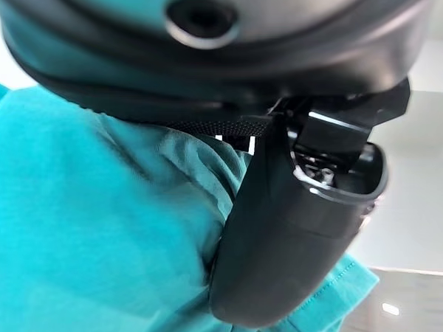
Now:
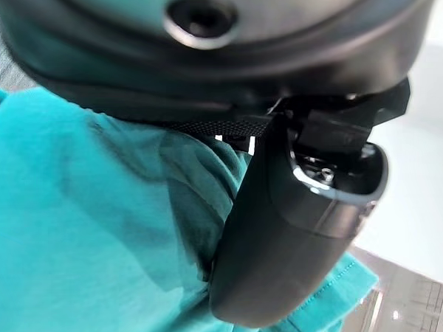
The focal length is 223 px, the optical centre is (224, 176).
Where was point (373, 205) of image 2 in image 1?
on the gripper
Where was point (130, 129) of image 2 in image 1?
moved
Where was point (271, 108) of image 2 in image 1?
on the gripper
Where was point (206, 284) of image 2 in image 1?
moved
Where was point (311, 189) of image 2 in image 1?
moved
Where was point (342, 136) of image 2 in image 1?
on the gripper
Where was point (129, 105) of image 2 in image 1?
on the gripper
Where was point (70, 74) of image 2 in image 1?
on the gripper
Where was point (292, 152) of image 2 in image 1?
on the gripper
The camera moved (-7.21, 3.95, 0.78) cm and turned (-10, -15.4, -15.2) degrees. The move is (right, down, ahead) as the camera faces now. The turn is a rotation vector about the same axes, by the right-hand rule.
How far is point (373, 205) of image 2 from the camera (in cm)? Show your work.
Match in image 1: it moves with the camera, so can't triangulate
Estimated depth ≈ 6.9 cm
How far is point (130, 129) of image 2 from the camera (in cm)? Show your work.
Match in image 1: it moved, so can't triangulate
Estimated depth ≈ 9.1 cm
